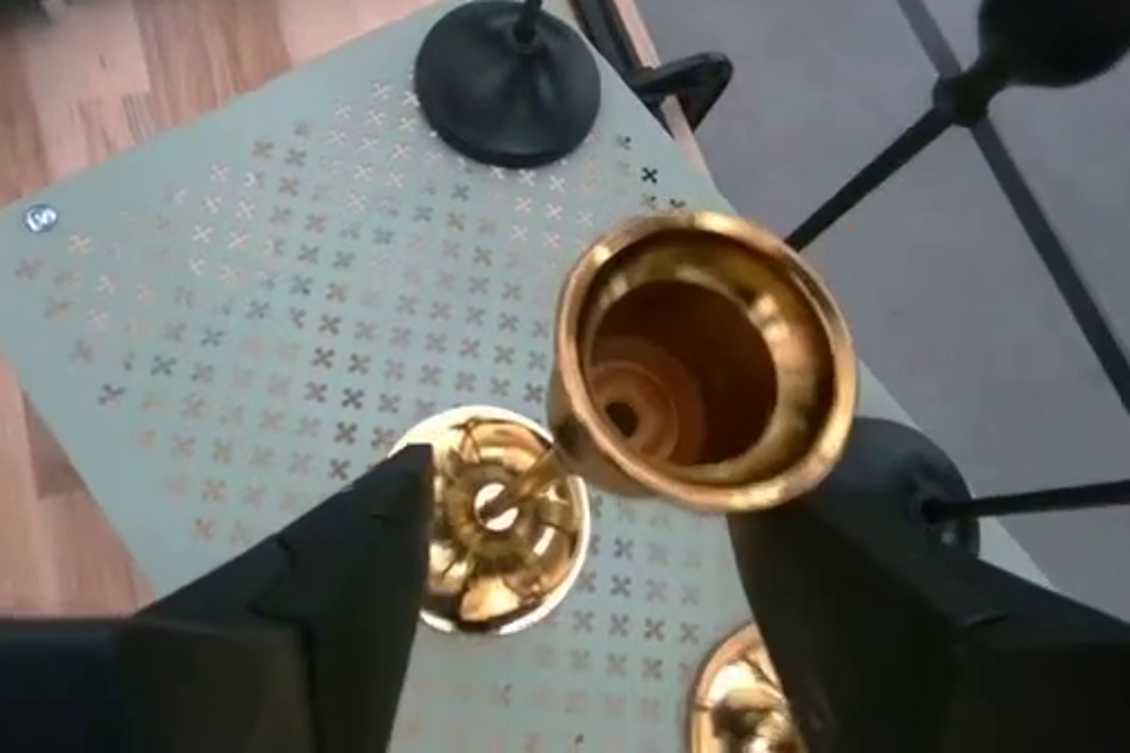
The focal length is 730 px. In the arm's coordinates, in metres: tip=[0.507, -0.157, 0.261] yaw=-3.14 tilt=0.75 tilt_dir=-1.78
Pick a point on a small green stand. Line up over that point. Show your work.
Small green stand: pixel (202, 284)
Where the gripper would land: (479, 548)
Gap right in the image ≈ -0.089 m
Gap up in the image ≈ 0.079 m
Image right, in the arm's axes = (cos(yaw), sin(yaw)) = (cos(-3.14), sin(-3.14)) = (-1.000, -0.002)
Image up, in the arm's axes = (-sin(yaw), cos(yaw)) = (0.002, -1.000)
Move = gap right × image right + gap up × image up = -0.089 × (-1.000, -0.002) + 0.079 × (0.002, -1.000) = (0.089, -0.079) m
Target = tip + move = (0.507, -0.157) + (0.089, -0.079) = (0.596, -0.236) m
Distance to move = √(0.089² + (-0.079)²) = 0.119 m
Lined up before moving (within 0.02 m)? 0.119 ≥ 0.02, so no
